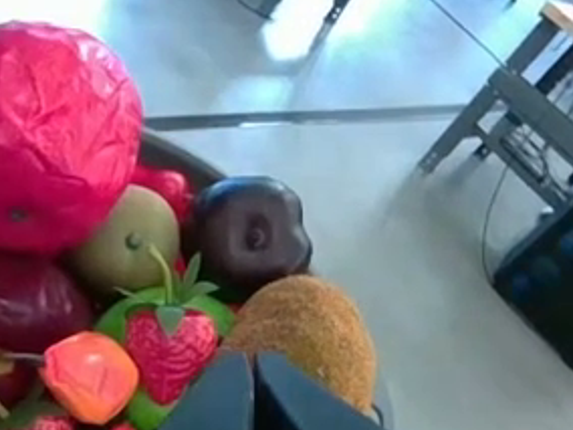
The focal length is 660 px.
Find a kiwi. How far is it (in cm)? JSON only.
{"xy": [297, 319], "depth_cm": 21.9}
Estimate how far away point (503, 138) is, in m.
2.930
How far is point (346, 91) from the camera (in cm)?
322.3
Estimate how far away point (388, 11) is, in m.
4.342
